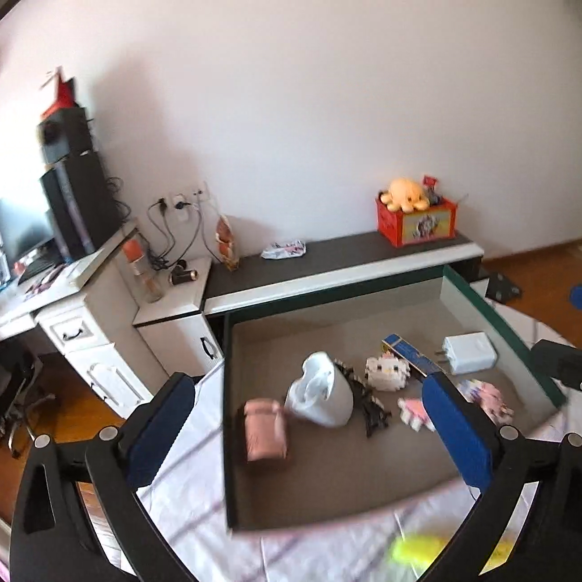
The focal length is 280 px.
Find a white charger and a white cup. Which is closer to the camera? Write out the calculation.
White charger: pixel (469, 354), depth ≈ 24.3 cm
White cup: pixel (324, 396), depth ≈ 20.5 cm
Depths: 20.5 < 24.3
Answer: white cup
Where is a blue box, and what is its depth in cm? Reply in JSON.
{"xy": [411, 356], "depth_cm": 26.3}
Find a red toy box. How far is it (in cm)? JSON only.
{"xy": [416, 222], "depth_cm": 106.9}
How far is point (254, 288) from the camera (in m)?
1.020
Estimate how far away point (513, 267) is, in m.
1.532
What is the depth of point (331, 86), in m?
0.895
